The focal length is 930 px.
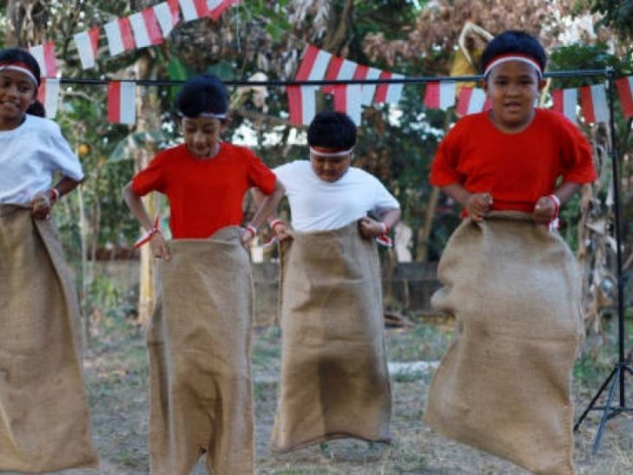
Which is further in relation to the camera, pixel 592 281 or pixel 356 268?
pixel 592 281

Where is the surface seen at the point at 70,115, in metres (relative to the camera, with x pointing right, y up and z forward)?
(-2.72, 1.35, 10.33)

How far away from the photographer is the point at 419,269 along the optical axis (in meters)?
13.2

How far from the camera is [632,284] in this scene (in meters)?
12.8

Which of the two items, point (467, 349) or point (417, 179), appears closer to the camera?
point (467, 349)

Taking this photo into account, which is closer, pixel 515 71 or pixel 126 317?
pixel 515 71

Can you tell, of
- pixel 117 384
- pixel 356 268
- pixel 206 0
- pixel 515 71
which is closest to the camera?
pixel 515 71

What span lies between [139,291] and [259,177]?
8.35m

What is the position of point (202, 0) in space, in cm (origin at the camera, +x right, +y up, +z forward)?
(-73, 151, 593)

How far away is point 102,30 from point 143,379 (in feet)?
12.7

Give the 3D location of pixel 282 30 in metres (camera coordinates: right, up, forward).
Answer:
(-0.34, 2.04, 9.24)

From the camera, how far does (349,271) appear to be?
4.58m

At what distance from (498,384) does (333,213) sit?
129 cm

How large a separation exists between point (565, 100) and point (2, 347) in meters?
3.73

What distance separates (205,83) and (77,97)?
7583mm

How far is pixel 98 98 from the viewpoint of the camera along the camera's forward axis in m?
10.7

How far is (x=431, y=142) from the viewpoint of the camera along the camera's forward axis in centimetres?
1288

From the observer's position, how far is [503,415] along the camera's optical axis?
12.0 feet

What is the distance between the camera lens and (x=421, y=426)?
5.65m

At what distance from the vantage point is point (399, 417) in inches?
233

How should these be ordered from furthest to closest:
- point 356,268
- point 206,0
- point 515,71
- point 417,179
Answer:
point 417,179 → point 206,0 → point 356,268 → point 515,71

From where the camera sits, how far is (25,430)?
3906 mm

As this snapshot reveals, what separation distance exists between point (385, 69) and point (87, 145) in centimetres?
369
